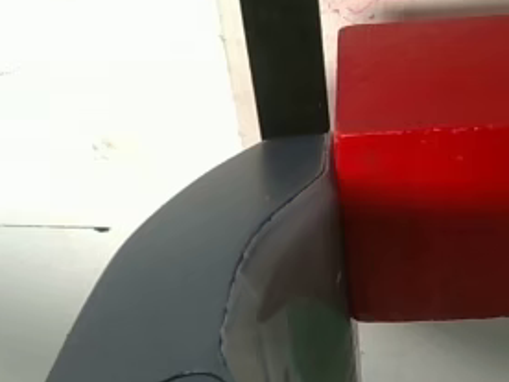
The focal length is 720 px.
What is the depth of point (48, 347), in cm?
24.9
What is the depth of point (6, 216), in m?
0.212
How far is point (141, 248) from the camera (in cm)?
9.6
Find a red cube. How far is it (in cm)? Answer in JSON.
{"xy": [469, 124], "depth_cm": 10.5}
